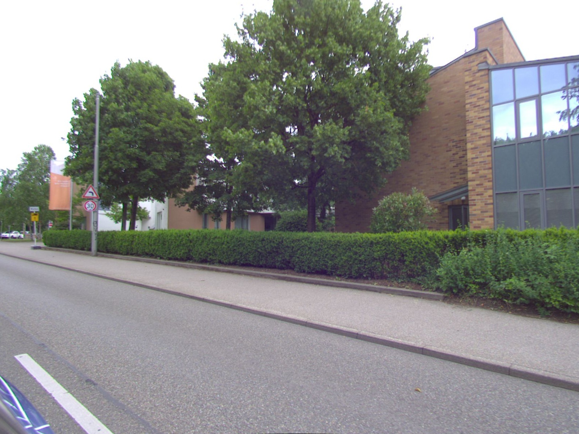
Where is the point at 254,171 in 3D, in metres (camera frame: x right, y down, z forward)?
(-1.10, -1.38, 11.35)

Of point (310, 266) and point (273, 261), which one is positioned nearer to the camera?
point (310, 266)

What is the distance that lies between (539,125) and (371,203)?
7.53m

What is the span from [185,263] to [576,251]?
41.7ft

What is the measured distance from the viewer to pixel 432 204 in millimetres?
10190

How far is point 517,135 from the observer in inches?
453

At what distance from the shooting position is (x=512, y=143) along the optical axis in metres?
11.7

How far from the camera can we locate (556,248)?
6978mm

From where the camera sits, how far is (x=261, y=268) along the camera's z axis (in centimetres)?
1222

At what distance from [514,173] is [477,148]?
55.3 inches

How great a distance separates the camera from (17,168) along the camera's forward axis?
4251 cm

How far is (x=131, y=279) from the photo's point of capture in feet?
36.5

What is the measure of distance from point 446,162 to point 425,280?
26.9ft

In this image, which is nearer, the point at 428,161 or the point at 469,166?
the point at 469,166

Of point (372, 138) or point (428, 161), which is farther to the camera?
point (428, 161)

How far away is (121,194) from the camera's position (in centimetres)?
2171

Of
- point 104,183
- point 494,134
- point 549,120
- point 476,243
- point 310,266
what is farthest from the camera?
point 104,183

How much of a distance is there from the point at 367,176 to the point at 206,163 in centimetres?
1219

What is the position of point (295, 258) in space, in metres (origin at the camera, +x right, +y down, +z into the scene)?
(0.18, 1.20, 10.90)

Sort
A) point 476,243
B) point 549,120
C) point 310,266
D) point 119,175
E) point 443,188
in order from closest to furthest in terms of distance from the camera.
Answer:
point 476,243, point 310,266, point 549,120, point 443,188, point 119,175

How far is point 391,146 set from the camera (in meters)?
11.3

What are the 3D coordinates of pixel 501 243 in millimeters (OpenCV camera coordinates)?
(4519, 548, 7565)

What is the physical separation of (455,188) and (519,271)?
8.07 metres
